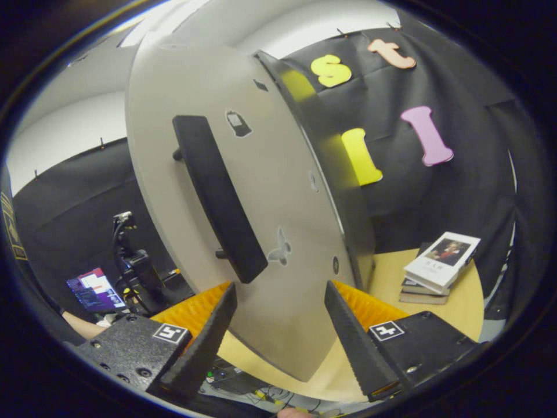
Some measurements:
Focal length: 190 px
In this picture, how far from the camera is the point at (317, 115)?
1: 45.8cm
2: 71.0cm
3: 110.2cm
1

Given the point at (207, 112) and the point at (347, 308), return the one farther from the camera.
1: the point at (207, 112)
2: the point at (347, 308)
1

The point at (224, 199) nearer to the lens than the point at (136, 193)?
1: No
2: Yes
2

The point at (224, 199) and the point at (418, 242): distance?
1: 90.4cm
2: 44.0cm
1

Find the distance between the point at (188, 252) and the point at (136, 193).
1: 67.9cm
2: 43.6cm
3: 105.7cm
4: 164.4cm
3

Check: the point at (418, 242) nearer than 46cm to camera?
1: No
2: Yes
1

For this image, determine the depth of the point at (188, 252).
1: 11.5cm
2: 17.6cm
1

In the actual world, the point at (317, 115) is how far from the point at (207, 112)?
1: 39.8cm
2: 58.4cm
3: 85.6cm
1

